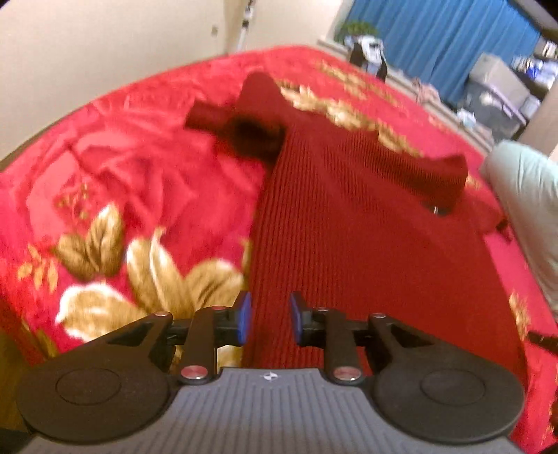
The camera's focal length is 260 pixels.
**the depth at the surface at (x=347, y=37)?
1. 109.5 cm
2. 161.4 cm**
2

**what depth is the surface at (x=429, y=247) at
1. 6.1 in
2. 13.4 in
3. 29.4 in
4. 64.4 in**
2

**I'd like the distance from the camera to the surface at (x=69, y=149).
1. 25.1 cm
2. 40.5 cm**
1

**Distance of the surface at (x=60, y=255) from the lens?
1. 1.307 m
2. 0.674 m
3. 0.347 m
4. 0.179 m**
4

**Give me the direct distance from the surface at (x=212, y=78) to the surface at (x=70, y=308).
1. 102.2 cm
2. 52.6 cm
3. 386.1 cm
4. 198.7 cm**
2

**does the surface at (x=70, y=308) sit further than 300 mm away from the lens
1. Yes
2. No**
2

